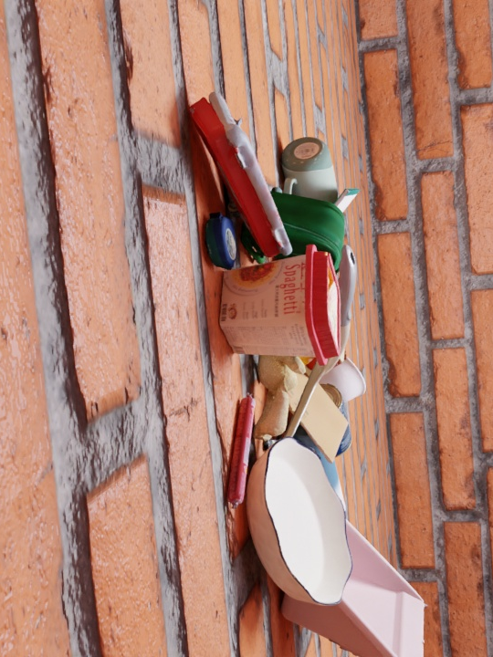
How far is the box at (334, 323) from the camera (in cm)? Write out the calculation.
Edges: (337, 277), (306, 366)
Real size across the line of sight ≈ 14.9 cm
Size in pixels = sqrt((337 - 306)^2 + (366 - 277)^2) = 94 px
Focal length ≈ 840 px
Depth = focal length * real size / size in pixels = 840 * 14.9 / 94 = 133.1 cm
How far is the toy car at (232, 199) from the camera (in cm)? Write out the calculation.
Edges: (229, 142), (235, 221)
Real size across the line of sight ≈ 9.3 cm
Size in pixels = sqrt((235 - 229)^2 + (221 - 142)^2) = 79 px
Depth = focal length * real size / size in pixels = 840 * 9.3 / 79 = 98.9 cm
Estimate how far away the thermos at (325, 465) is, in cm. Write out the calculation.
Edges: (295, 431), (346, 504)
Real size across the line of sight ≈ 13.9 cm
Size in pixels = sqrt((346 - 295)^2 + (504 - 431)^2) = 89 px
Depth = focal length * real size / size in pixels = 840 * 13.9 / 89 = 131.2 cm
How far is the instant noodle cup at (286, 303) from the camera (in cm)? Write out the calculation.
Edges: (220, 304), (340, 304)
Real size across the line of sight ≈ 13.7 cm
Size in pixels = 340 - 220 = 120 px
Depth = focal length * real size / size in pixels = 840 * 13.7 / 120 = 95.9 cm
